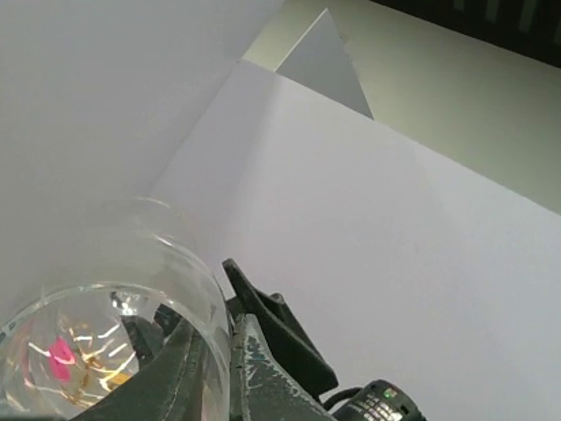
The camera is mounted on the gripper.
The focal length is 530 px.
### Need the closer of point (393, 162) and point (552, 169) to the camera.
Point (393, 162).

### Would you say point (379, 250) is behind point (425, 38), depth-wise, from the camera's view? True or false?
False.

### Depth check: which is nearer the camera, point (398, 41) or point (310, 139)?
Point (310, 139).

